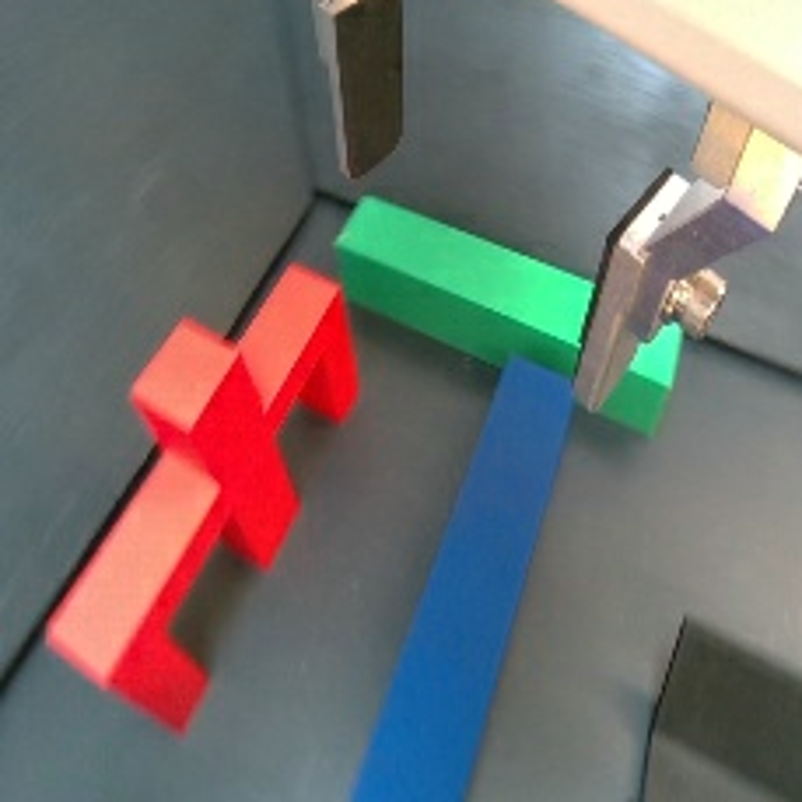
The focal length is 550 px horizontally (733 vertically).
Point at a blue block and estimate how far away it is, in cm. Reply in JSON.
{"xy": [425, 744], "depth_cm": 20.4}
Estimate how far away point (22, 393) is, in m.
0.265
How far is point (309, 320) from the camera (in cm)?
26.5
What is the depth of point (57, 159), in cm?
28.7
